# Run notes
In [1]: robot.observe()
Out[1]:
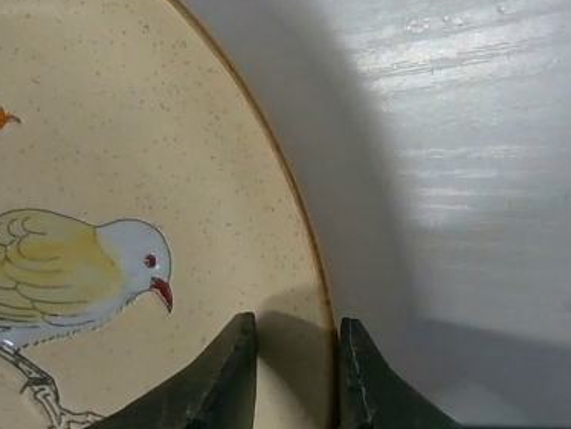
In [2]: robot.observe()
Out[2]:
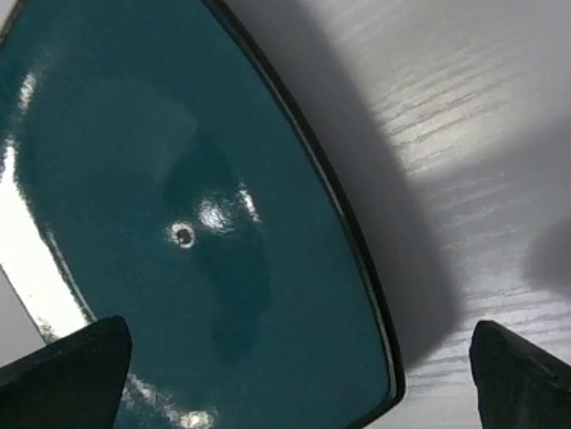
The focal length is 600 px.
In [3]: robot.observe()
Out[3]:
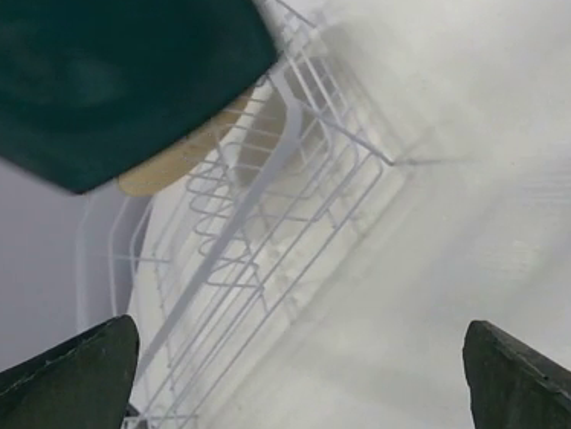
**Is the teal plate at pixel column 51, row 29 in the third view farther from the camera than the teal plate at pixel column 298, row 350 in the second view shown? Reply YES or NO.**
YES

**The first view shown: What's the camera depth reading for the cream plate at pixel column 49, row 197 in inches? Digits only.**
6.3

